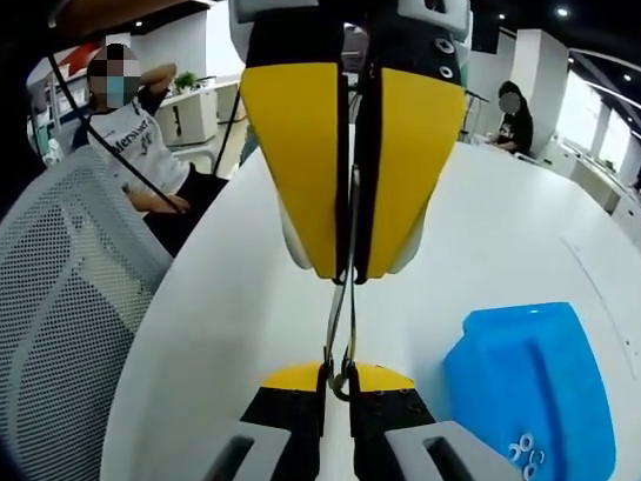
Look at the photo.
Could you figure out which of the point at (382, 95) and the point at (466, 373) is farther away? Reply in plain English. Probably the point at (466, 373).
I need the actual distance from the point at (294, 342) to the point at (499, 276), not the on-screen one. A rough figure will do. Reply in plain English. My estimate is 22 cm.
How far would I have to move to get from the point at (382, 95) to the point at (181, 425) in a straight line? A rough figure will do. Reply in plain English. I'd say 20 cm.
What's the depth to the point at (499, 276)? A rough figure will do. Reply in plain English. Looks like 22 cm.
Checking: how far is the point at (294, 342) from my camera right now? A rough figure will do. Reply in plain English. Close to 17 cm.
